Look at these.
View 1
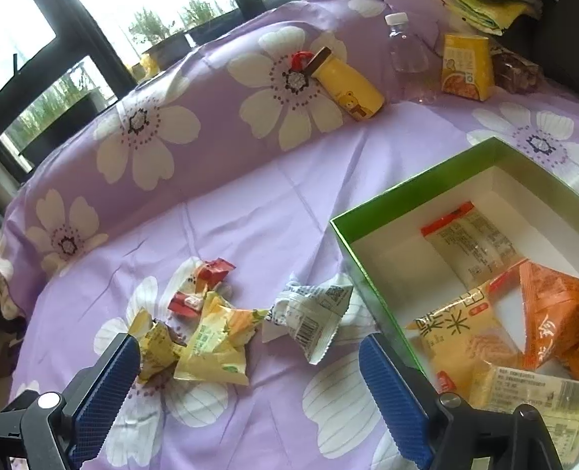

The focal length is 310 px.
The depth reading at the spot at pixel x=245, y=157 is 0.528 m.
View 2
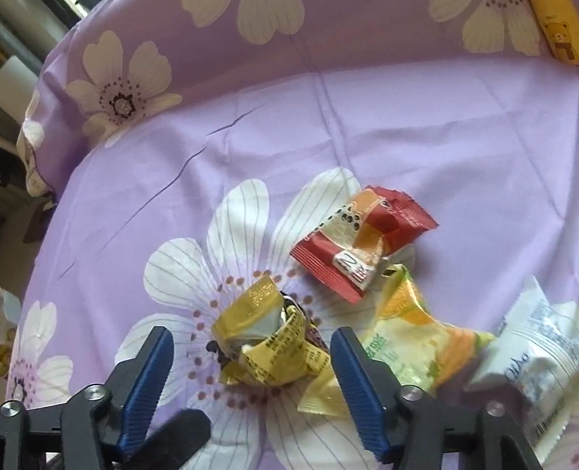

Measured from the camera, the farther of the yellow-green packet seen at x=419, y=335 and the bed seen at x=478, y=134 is the bed.
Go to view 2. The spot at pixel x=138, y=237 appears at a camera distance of 0.278 m.
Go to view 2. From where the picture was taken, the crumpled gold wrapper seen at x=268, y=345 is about 0.141 m away.
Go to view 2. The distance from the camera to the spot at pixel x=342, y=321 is 0.186 m.
